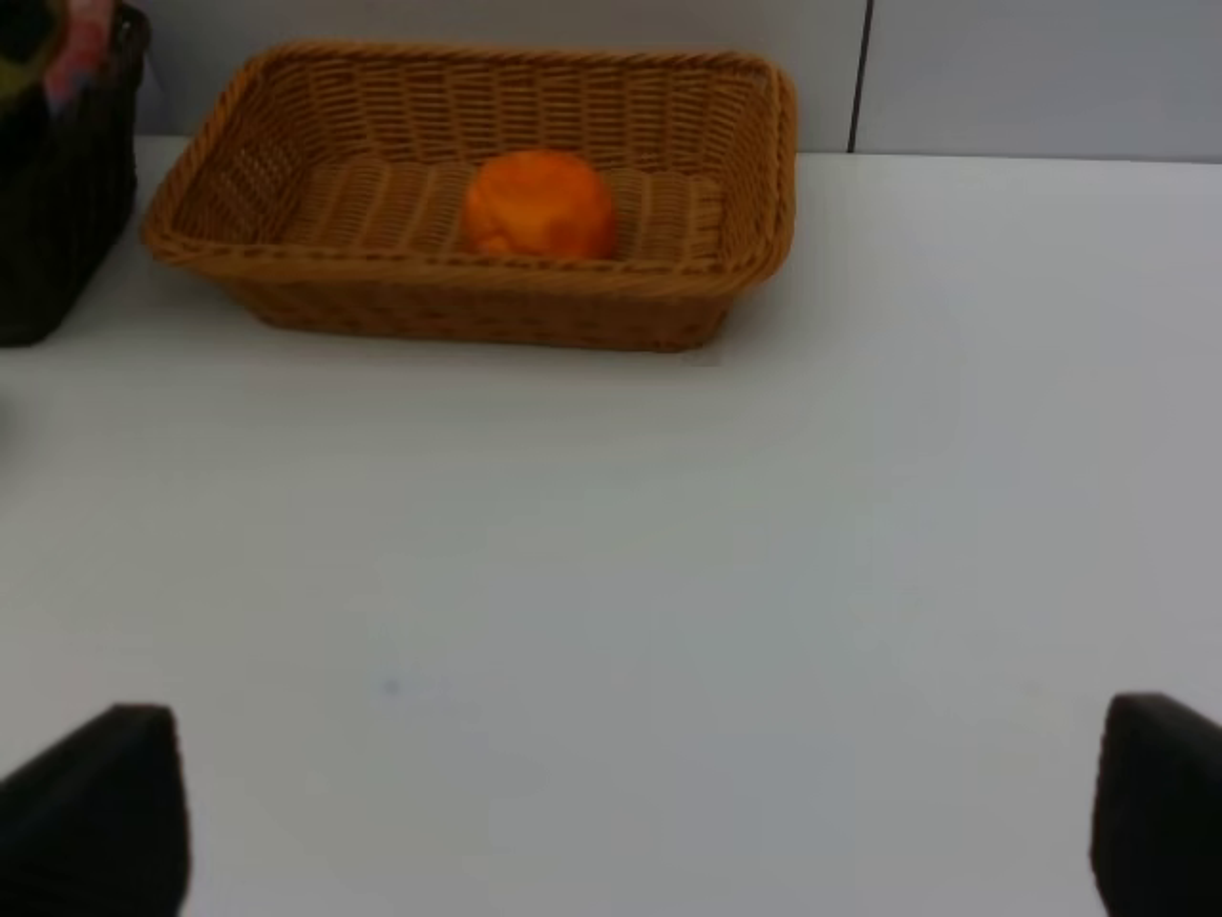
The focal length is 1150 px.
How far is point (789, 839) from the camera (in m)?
0.39
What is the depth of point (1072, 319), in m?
0.57
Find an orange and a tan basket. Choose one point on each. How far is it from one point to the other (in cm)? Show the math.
Orange: at (537, 201), depth ≈ 53.3 cm
Tan basket: at (312, 199), depth ≈ 63.6 cm
Offset across the image ≈ 13.2 cm
Depth offset = 63.6 - 53.3 = 10.3 cm
Straight-line distance = √(offset across the image² + depth offset²) = √(13.2² + 10.3²) = 16.7 cm
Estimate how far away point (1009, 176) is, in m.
0.66
